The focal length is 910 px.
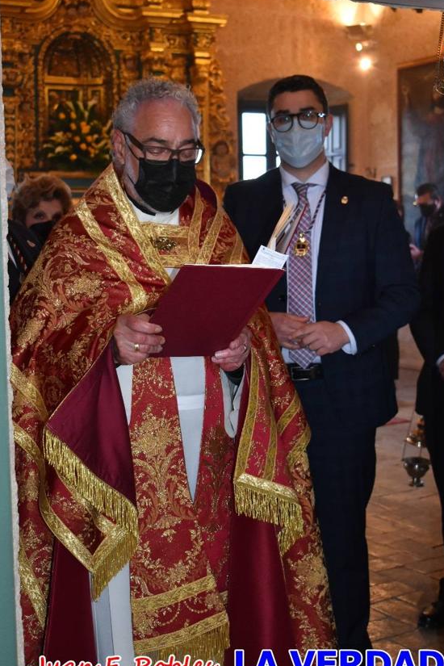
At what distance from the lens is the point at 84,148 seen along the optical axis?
1011 cm

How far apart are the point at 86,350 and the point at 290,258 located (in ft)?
3.54

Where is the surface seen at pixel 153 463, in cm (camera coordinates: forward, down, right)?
(276, 40, -21)

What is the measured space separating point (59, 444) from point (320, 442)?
3.97ft

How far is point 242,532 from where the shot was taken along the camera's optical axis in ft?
9.47

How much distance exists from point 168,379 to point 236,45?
959cm

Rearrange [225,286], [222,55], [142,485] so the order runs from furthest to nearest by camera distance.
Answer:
1. [222,55]
2. [142,485]
3. [225,286]

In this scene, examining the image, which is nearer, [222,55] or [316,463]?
[316,463]

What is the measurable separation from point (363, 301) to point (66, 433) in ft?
4.44

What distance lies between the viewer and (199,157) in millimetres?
2764

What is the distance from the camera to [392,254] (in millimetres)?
3296

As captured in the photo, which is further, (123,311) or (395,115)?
(395,115)

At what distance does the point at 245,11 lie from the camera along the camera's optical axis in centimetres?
1151

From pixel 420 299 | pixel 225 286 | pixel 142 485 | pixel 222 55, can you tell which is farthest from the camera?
pixel 222 55

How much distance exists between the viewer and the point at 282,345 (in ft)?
10.4

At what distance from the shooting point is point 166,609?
8.99 ft

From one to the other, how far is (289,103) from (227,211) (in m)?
0.50

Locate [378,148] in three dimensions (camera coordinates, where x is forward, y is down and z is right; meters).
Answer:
(12.69, -2.59, 2.19)

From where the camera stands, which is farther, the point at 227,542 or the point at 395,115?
the point at 395,115

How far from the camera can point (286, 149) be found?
11.0 feet

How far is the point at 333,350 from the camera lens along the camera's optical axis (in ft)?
10.3

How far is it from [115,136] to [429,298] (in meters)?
1.81

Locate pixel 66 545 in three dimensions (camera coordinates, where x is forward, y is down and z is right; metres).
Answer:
(2.59, 0.60, -0.44)
